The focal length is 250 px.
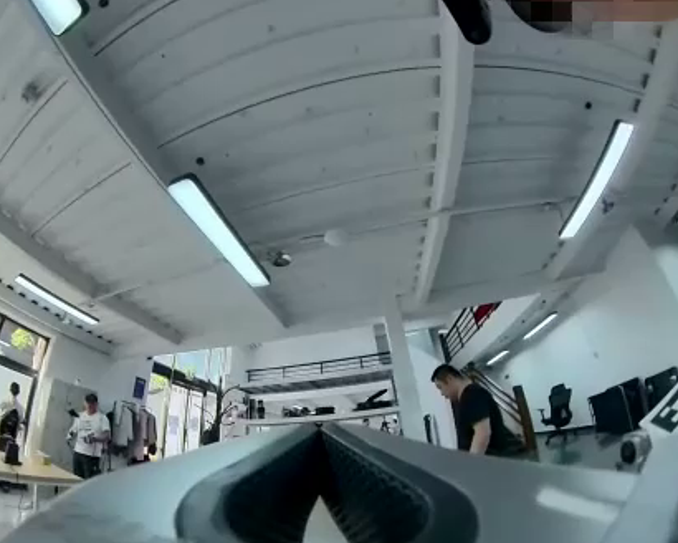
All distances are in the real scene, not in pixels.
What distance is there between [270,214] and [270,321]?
164.6 centimetres

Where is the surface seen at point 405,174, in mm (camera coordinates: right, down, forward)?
(441, -631, 1591)

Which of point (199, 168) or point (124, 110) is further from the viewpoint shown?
point (199, 168)

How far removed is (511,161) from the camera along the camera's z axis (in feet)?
5.107

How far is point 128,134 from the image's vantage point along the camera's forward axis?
2.917ft

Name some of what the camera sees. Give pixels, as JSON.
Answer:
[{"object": "distant person", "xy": [467, 404]}]

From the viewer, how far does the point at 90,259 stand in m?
1.605

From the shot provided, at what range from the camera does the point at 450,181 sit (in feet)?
4.818

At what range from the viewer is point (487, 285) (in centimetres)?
279.4

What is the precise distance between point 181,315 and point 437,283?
297.6 cm

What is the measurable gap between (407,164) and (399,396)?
2.058 metres

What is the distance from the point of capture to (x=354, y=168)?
1.504m

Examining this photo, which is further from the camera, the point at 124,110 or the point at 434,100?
the point at 434,100

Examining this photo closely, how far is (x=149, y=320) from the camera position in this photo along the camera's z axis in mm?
2444

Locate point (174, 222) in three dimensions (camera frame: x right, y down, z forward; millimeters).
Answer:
(-1169, -376, 1562)

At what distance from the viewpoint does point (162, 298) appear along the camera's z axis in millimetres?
2260

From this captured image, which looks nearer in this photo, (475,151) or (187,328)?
(475,151)

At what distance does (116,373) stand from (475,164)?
4.965 m
